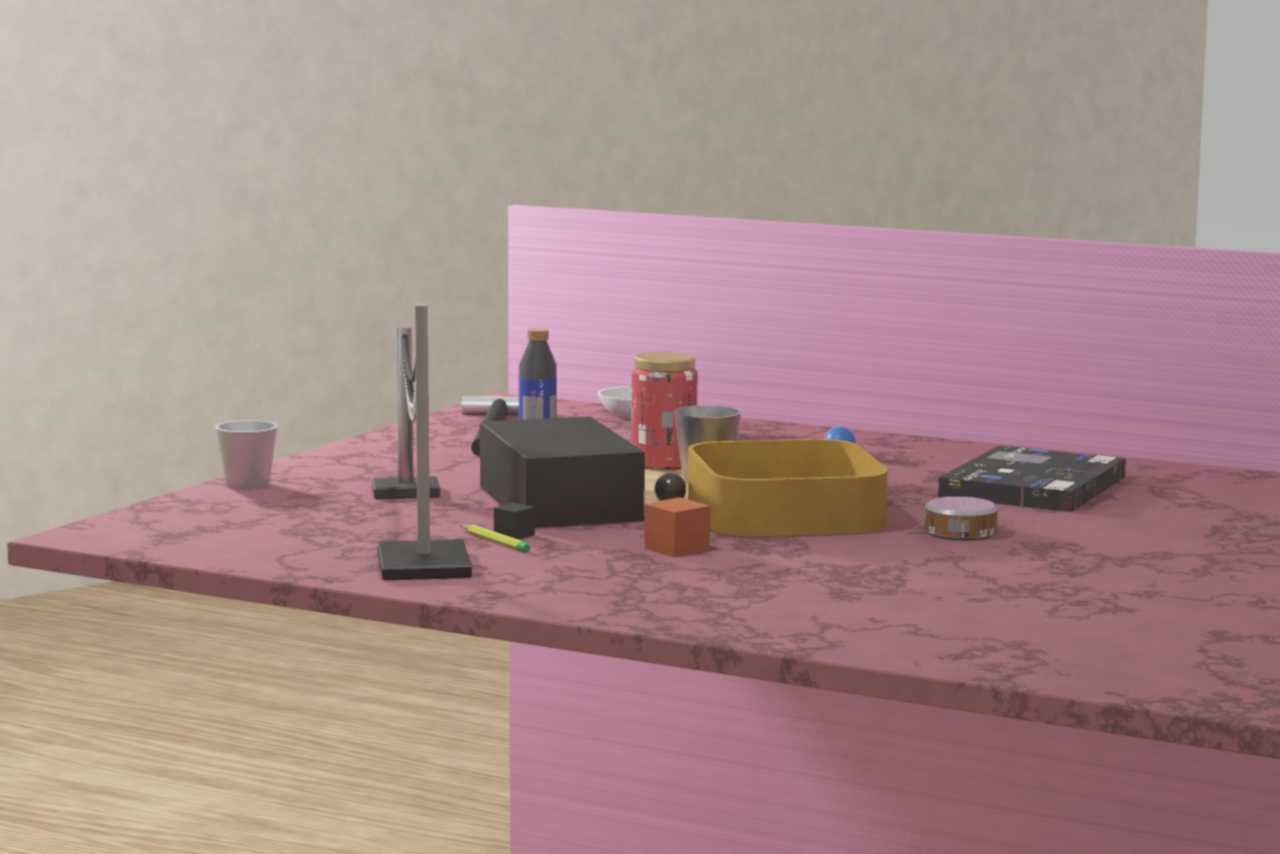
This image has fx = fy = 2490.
Operator: Camera-to-pencil @ (497, 538) range, in centimeters? Format: JSON
Robot: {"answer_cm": 285}
Operator: At what distance from the camera does the surface at (497, 481) appear, in centimeters? Format: JSON
Robot: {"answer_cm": 305}
Operator: what depth is the cup @ (247, 453) at
Use centimeters. Format: JSON
Robot: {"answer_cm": 311}
